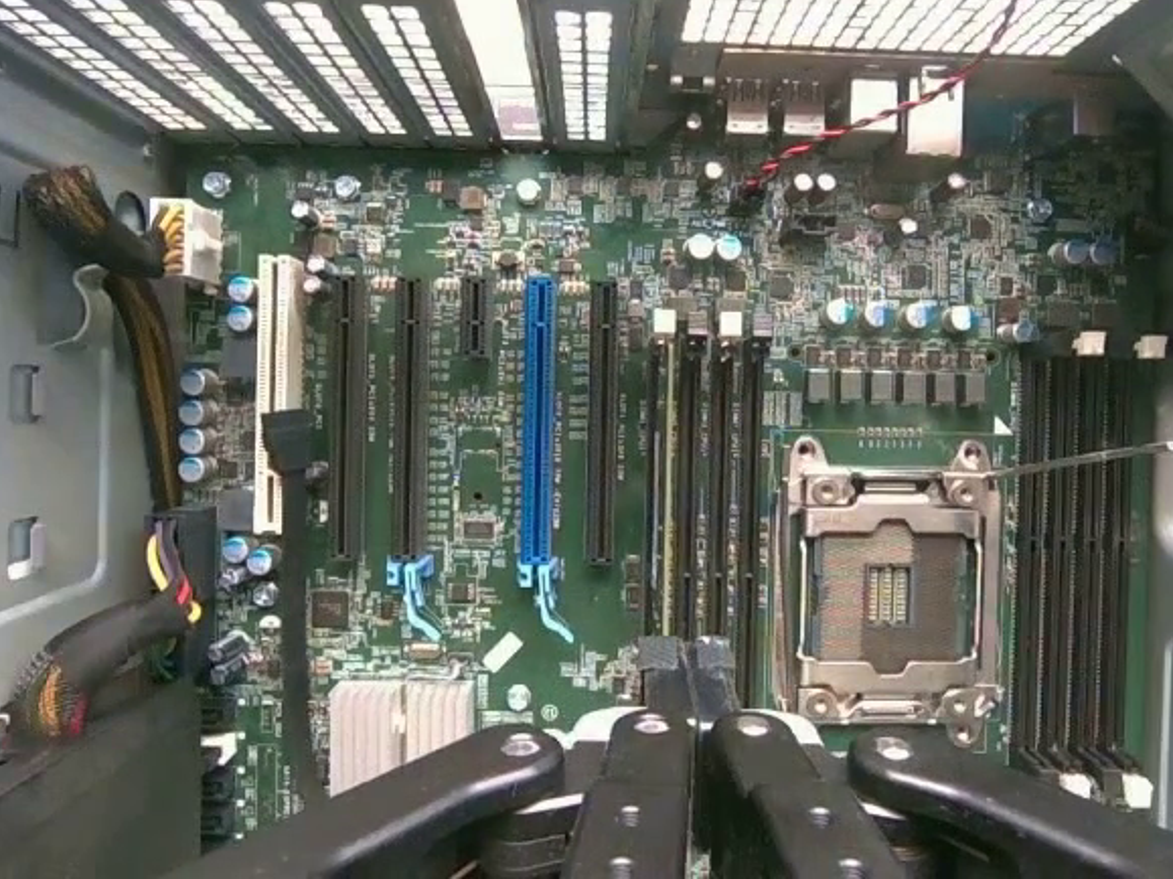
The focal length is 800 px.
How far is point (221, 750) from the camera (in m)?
0.252
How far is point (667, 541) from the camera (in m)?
0.261
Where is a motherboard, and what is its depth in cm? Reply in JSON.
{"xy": [651, 393], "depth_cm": 26.1}
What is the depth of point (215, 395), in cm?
25.7
